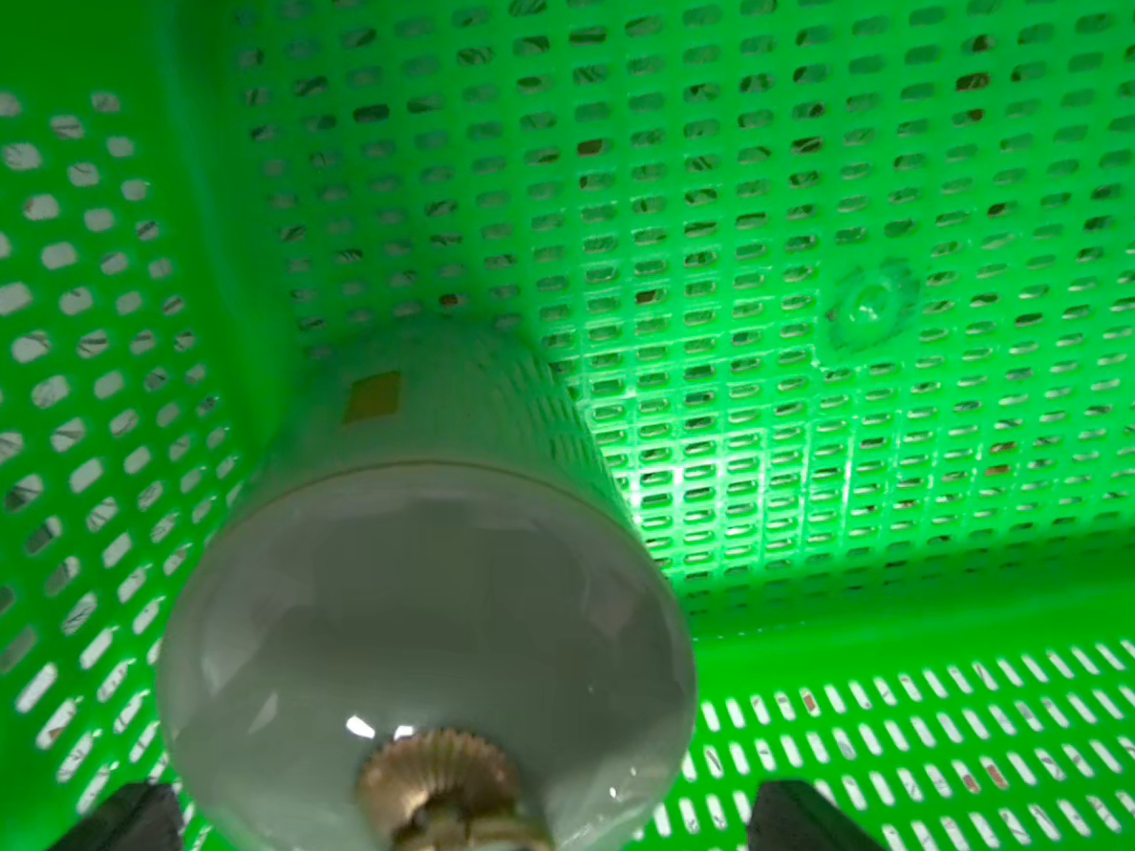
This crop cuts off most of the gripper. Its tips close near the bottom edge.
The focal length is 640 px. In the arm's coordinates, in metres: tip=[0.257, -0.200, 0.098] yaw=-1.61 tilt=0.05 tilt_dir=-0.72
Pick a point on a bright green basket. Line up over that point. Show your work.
Bright green basket: pixel (942, 198)
Where the gripper would land: (482, 814)
Offset right in the image ≈ 0.110 m
Offset up in the image ≈ 0.073 m
Image right, in the arm's axes = (cos(yaw), sin(yaw)) = (cos(-1.61), sin(-1.61)) = (-0.039, -0.999)
Image up, in the arm's axes = (-sin(yaw), cos(yaw)) = (0.999, -0.039)
Move = offset right · image right + offset up · image up = 0.110 · (-0.039, -0.999) + 0.073 · (0.999, -0.039) = (0.069, -0.113) m
Target = tip + move = (0.257, -0.200) + (0.069, -0.113) = (0.326, -0.313) m
Distance to move = √(0.069² + (-0.113)²) = 0.132 m
Lined up before the move (within 0.02 m)? 0.132 ≥ 0.02, so no
